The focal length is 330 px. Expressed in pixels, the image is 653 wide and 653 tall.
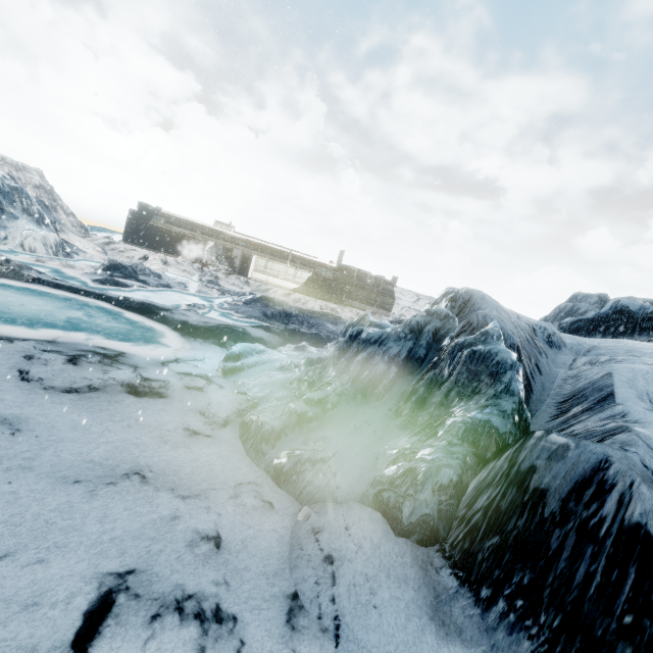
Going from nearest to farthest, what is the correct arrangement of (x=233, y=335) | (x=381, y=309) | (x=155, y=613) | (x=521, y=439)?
(x=155, y=613)
(x=521, y=439)
(x=233, y=335)
(x=381, y=309)

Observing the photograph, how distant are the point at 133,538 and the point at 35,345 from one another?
291 inches

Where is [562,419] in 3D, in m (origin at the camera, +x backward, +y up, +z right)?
(-6.75, -1.93, 4.88)

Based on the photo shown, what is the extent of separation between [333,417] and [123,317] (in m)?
12.1

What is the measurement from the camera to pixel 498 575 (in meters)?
4.24

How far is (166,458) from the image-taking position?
641 centimetres

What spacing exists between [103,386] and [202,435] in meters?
2.86

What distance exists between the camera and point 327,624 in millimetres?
4121

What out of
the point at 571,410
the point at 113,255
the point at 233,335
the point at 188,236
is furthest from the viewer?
the point at 188,236

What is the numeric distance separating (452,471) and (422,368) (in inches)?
123

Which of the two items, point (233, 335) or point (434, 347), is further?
point (233, 335)

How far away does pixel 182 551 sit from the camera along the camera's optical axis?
453 centimetres

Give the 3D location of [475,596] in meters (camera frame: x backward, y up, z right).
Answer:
(-4.32, -3.57, 1.98)

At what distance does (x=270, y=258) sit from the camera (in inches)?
1538

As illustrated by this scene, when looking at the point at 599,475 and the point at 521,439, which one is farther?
the point at 521,439

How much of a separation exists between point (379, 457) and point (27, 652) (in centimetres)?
505

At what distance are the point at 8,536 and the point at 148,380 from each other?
4891 mm

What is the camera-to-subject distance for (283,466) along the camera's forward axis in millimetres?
6656

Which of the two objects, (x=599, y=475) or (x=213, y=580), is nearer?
(x=599, y=475)

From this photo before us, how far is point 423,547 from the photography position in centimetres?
509

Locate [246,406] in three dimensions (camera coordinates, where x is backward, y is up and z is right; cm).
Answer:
(-902, -221, -221)

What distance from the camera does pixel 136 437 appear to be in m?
6.74

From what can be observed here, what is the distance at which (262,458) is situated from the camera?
704 cm
